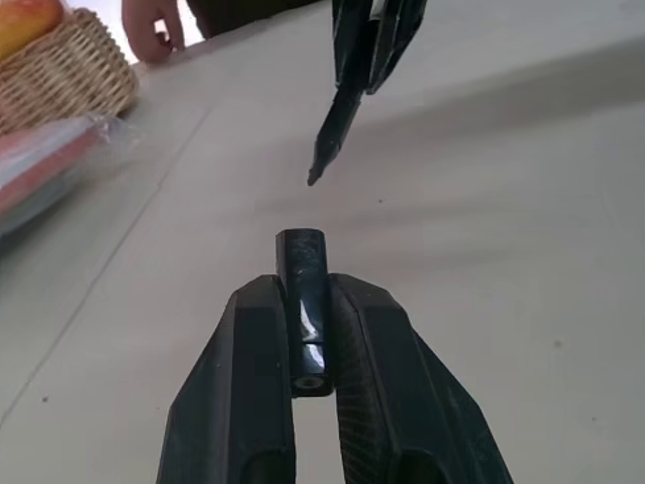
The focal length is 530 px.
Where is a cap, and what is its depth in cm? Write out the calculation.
Location: (302, 278)
Edges: (298, 228), (316, 396)
Size in pixels = sqrt((316 - 298)^2 + (396 - 228)^2) = 169 px
True size ≈ 3.2 cm
Distance = focal length * true size / size in pixels = 530 * 3.2 / 169 = 10.0 cm
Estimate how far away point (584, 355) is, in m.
0.17
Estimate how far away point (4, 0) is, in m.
0.51
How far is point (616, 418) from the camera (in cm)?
15.1
